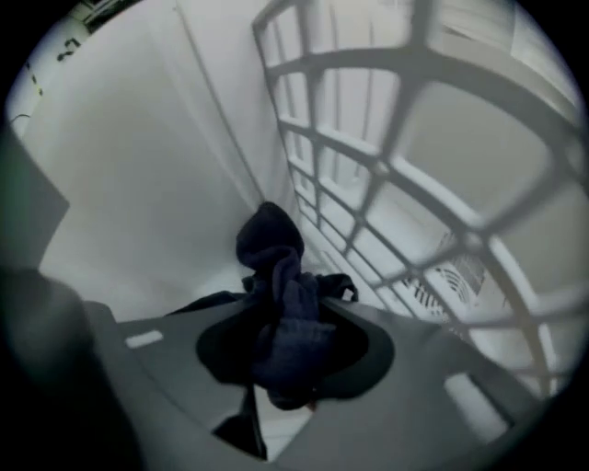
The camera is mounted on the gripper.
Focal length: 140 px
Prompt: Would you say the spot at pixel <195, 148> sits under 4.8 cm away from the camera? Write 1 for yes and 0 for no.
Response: 0

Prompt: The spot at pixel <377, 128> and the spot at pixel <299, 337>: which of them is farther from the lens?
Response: the spot at pixel <377, 128>

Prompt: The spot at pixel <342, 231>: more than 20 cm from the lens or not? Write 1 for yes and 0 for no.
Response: 0

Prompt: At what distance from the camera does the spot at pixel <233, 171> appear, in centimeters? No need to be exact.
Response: ~9 cm

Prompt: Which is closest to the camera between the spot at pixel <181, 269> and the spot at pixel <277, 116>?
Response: the spot at pixel <277, 116>

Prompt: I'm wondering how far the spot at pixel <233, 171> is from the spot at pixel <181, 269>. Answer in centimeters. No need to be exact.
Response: ~11 cm

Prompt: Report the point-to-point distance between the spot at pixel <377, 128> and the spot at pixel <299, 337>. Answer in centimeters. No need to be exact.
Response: ~19 cm

